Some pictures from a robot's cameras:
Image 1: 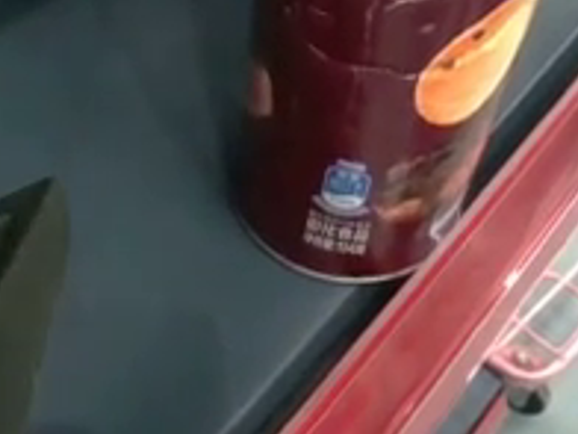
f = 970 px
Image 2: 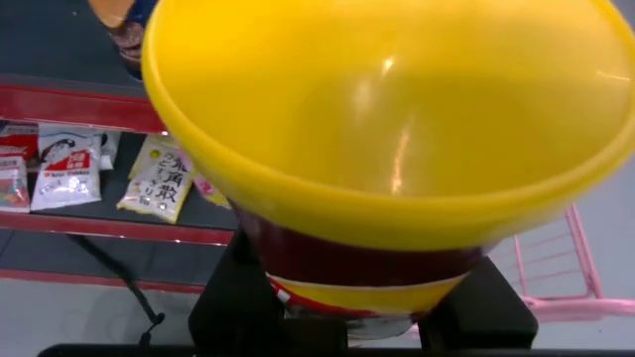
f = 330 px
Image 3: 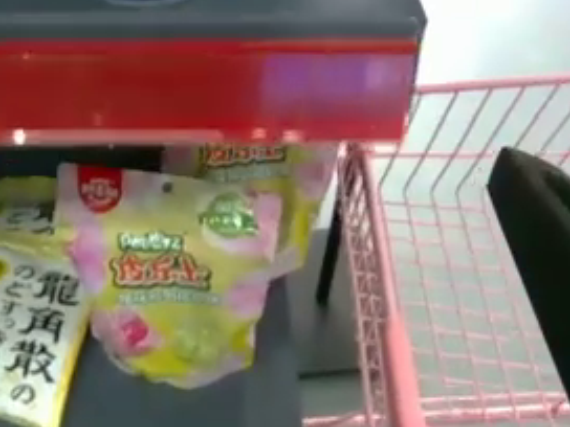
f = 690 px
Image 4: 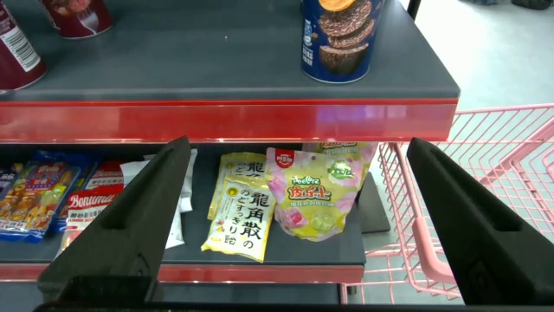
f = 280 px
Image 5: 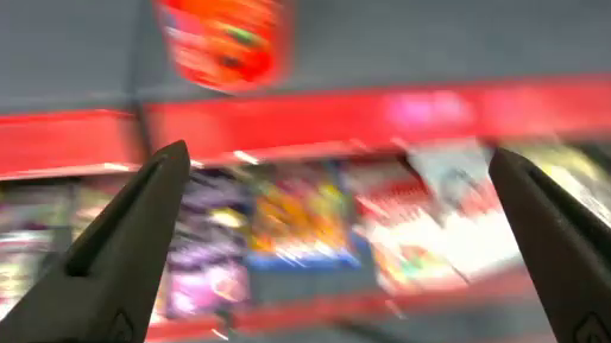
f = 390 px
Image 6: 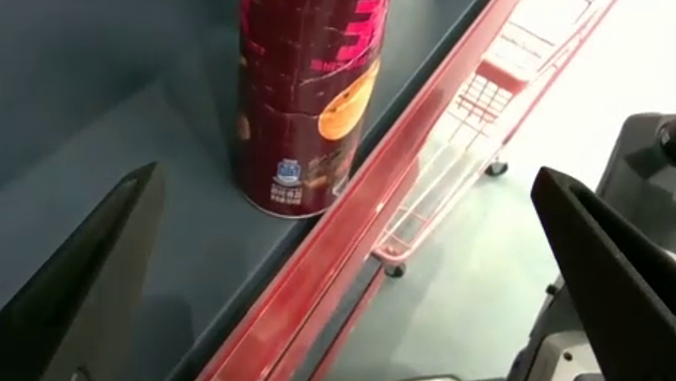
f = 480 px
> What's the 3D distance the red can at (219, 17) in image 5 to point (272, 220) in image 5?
0.439 meters
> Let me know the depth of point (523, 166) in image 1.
0.301 meters
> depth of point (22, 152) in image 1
0.280 meters
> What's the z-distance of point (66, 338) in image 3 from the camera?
0.594 meters
